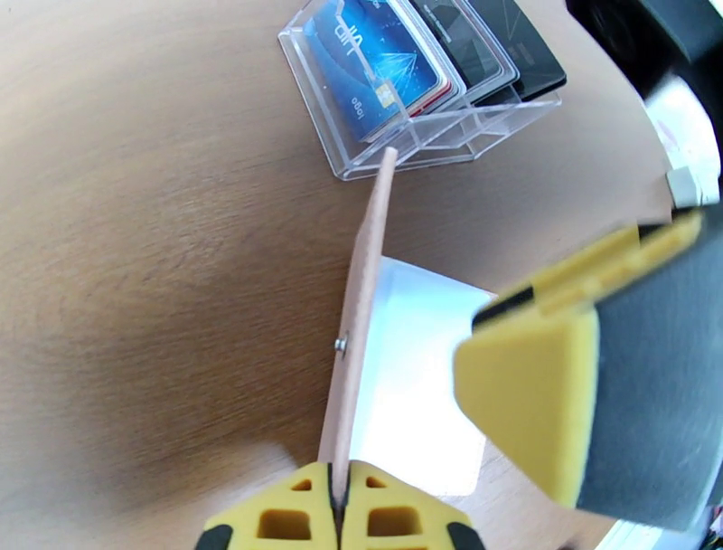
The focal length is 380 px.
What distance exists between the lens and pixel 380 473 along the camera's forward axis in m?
0.080

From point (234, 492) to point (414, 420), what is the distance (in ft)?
0.274

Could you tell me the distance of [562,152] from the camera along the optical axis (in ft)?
0.810

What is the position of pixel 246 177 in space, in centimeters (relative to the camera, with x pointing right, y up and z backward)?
(-4.4, 4.7, -16.0)

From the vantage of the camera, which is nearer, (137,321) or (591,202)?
(137,321)

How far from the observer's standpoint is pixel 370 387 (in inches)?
6.23

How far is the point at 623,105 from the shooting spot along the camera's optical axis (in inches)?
13.38

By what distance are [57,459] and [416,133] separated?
0.684 feet

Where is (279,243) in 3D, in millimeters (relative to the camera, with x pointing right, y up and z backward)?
(-28, 17, -159)

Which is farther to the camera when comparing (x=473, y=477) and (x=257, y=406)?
(x=473, y=477)

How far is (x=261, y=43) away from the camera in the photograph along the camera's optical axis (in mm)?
178

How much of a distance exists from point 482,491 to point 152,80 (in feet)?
0.886

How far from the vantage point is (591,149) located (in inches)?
10.56

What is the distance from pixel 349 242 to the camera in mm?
170

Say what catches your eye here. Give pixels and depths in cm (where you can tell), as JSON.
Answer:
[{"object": "credit cards", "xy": [389, 63], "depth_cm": 14.8}, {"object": "clear sleeves", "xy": [416, 389]}]

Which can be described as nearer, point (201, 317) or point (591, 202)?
point (201, 317)

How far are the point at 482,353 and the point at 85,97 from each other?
0.205m

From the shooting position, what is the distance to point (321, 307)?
160 millimetres
